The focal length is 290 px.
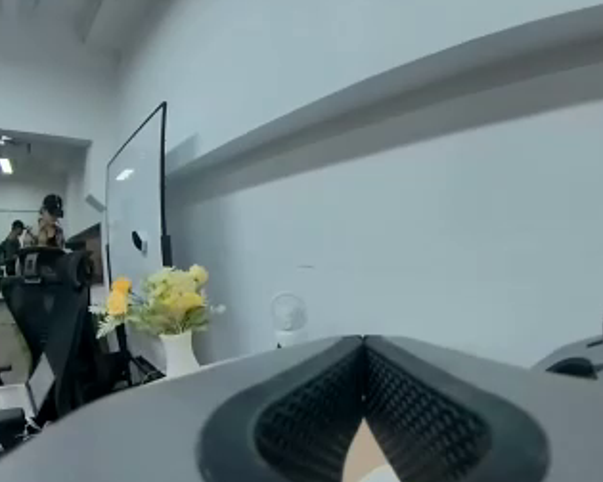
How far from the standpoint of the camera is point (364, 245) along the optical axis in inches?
34.71

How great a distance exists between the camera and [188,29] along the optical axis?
1.336m

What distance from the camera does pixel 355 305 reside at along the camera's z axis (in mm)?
937

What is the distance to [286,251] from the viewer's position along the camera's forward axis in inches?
44.38

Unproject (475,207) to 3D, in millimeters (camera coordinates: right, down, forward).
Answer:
(432, -74, 634)

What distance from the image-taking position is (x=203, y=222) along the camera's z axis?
155.0cm

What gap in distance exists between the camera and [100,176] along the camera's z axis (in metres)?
2.479

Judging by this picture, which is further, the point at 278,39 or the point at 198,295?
the point at 278,39

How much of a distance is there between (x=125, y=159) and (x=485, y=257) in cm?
180.3

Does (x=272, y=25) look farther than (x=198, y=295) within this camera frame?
Yes

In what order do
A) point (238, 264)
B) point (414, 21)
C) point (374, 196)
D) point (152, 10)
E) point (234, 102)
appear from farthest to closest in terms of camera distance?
point (152, 10) → point (238, 264) → point (234, 102) → point (374, 196) → point (414, 21)

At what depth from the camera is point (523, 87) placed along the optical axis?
0.498 m

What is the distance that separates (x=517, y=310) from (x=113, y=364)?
1987 mm

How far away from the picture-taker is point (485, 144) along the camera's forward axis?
59.1 cm

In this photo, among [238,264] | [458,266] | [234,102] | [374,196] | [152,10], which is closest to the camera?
[458,266]

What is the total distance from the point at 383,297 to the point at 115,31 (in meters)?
3.137

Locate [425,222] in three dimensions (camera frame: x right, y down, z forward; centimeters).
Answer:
(33.5, -4.3, 73.4)

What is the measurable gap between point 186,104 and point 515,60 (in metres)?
1.396

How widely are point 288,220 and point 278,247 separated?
12.3 centimetres

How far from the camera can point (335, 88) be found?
27.71 inches

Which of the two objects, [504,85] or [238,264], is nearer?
[504,85]

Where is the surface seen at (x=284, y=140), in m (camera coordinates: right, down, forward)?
(-0.074, -0.383, 1.071)

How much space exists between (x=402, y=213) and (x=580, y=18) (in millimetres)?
657
